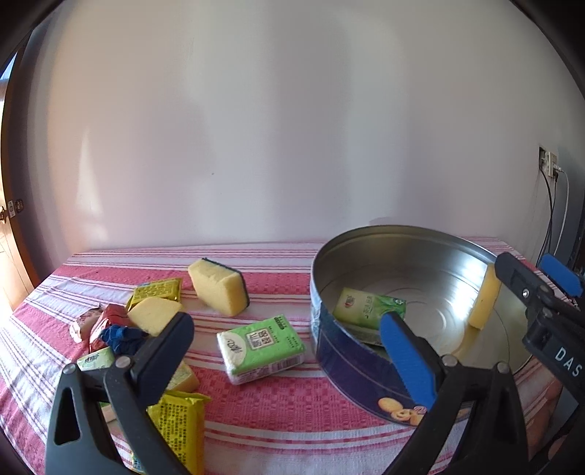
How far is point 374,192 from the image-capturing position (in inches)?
14.71

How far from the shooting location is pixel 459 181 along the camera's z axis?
13.76 inches

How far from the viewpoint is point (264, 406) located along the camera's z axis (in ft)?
0.482

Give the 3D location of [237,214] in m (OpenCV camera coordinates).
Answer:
(-0.087, -0.064, 0.402)

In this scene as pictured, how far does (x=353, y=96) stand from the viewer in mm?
298

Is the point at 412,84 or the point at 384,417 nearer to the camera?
the point at 384,417

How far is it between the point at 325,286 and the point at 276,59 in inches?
14.20

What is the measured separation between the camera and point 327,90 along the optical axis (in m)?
0.296

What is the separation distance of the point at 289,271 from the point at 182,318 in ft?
0.790

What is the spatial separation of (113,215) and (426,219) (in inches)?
27.05

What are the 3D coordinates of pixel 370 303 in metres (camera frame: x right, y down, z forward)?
(0.081, 0.051, 0.200)

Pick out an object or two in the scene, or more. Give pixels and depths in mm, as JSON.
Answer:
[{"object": "yellow-and-green sponge", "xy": [219, 291], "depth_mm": 221}, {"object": "red wrapper", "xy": [110, 318], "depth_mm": 178}, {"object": "red striped tablecloth", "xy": [278, 413], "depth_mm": 141}, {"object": "green tissue pack", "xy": [369, 307], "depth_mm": 194}, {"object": "blue wad", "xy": [121, 338], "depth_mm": 151}, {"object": "round metal tin", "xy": [402, 229], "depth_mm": 294}]

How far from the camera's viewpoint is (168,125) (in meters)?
0.326

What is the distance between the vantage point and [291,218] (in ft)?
1.319

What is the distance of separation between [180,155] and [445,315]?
47.7 cm

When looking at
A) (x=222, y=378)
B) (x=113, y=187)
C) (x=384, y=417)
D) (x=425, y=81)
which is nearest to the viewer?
(x=384, y=417)

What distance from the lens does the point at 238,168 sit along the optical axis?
36.3 centimetres

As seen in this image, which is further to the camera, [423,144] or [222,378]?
[423,144]
